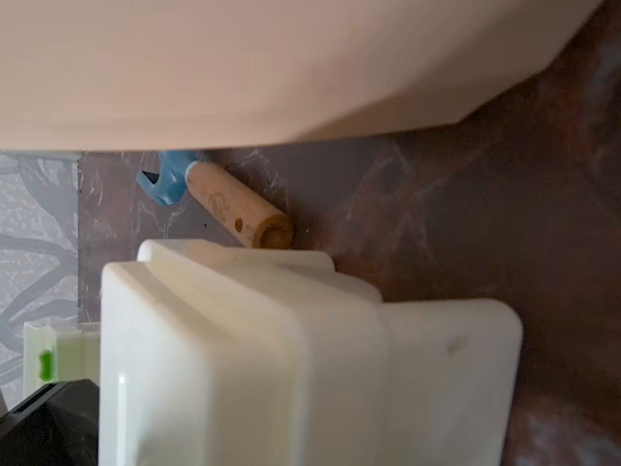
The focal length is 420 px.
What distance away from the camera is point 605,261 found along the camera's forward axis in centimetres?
10.2

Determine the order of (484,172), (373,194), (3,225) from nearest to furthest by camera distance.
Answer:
(484,172) < (373,194) < (3,225)

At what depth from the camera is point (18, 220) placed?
0.682 m

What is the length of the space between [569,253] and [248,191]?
0.459 ft

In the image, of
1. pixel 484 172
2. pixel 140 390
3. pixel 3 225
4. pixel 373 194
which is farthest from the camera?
pixel 3 225

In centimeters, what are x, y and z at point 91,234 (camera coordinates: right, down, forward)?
(-32.3, 0.3, 58.5)

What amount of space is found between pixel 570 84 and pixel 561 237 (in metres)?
0.035

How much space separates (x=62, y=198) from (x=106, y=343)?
72.4 centimetres

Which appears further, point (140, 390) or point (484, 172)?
point (484, 172)

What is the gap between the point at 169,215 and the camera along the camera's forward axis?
331 millimetres

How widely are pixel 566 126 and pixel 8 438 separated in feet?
0.735

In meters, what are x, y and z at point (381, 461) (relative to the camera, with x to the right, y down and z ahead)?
(0.014, 0.045, 0.087)

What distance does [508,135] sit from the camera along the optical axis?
120 millimetres

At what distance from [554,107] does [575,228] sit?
29mm

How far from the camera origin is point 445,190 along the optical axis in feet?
0.442

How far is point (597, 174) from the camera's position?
104 millimetres

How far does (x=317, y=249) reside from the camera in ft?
0.594

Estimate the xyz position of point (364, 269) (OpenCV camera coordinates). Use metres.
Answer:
(0.019, 0.013, 0.161)

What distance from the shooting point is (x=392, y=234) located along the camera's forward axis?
5.93 inches

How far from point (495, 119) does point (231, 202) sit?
0.122 meters

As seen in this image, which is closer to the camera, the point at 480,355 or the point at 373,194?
the point at 480,355

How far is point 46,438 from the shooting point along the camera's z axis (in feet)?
0.585

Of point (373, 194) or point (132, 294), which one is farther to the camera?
point (373, 194)
